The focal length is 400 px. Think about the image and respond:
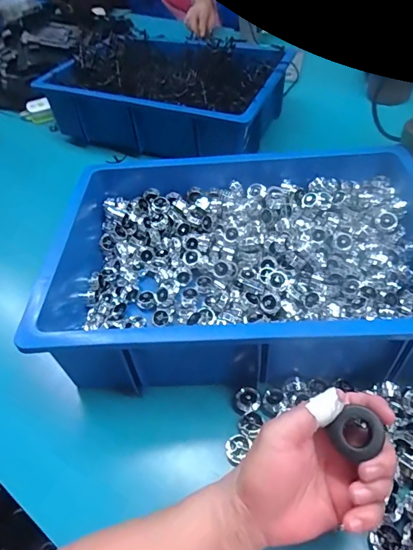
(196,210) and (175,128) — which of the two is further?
(175,128)

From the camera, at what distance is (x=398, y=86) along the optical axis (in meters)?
0.825

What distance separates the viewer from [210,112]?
2.285 feet

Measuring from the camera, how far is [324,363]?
41.6 centimetres

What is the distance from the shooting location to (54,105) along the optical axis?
84.5cm

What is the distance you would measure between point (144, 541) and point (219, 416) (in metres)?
0.181

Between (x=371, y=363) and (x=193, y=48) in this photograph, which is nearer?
(x=371, y=363)

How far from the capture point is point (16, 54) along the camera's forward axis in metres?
1.054

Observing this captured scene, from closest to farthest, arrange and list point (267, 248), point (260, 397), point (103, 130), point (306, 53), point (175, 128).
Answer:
point (260, 397), point (267, 248), point (175, 128), point (103, 130), point (306, 53)

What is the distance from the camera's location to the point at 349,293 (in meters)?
0.482

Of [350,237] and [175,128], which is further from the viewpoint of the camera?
[175,128]

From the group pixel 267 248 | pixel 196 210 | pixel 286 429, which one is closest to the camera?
pixel 286 429

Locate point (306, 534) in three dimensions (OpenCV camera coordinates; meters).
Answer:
(0.071, 0.184, 0.281)

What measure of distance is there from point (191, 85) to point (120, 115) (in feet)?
0.467

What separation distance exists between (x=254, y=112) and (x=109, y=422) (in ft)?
1.775

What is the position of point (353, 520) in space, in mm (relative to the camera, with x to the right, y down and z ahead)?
(98, 163, 263)

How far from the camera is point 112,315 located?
18.85 inches

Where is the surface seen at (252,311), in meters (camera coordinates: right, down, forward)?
(0.054, 0.043, 0.463)

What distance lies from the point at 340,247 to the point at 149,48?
72.6 centimetres

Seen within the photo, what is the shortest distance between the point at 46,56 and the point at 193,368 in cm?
100.7

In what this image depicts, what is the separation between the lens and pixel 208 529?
11.00 inches

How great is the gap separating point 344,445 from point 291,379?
0.135 meters

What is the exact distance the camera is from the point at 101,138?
805 mm
